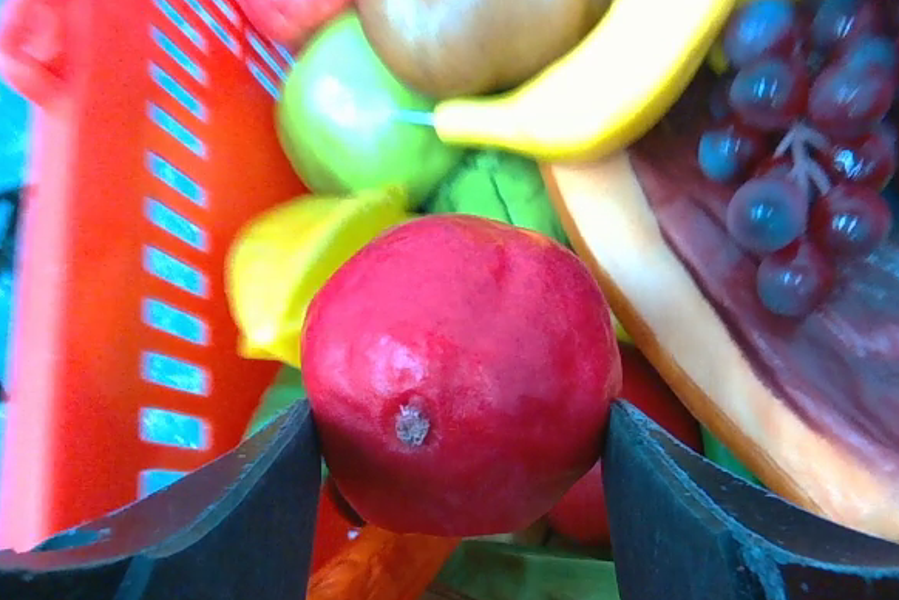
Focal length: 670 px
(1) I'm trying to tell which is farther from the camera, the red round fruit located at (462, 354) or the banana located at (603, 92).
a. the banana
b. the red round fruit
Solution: a
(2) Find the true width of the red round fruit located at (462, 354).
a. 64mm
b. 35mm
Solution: a
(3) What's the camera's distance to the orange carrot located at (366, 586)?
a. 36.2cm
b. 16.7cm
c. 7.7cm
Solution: b
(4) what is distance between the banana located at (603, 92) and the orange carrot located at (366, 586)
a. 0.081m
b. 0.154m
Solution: b
